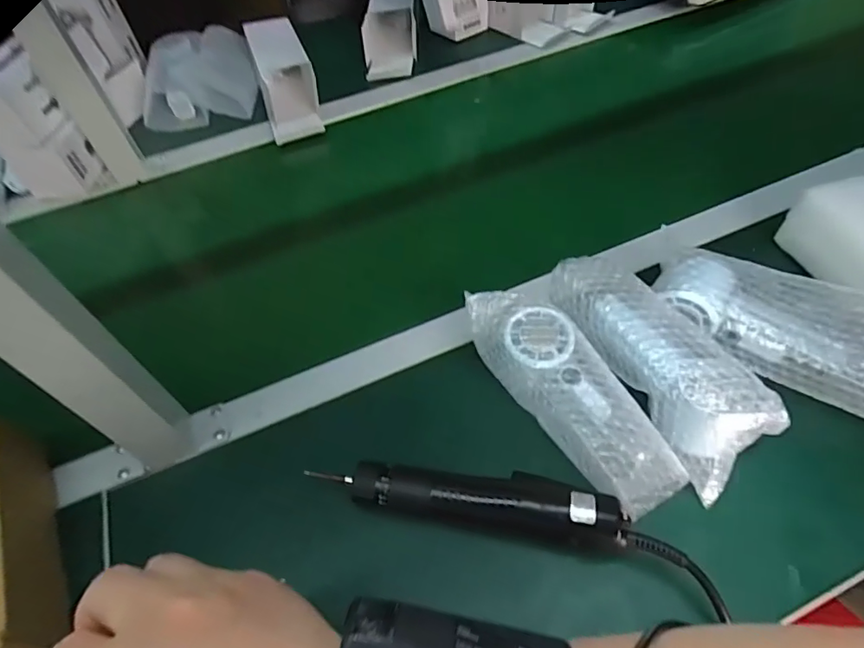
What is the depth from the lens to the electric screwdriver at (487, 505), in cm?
38.4
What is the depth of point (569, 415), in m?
0.381
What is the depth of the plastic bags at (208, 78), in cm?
82.7
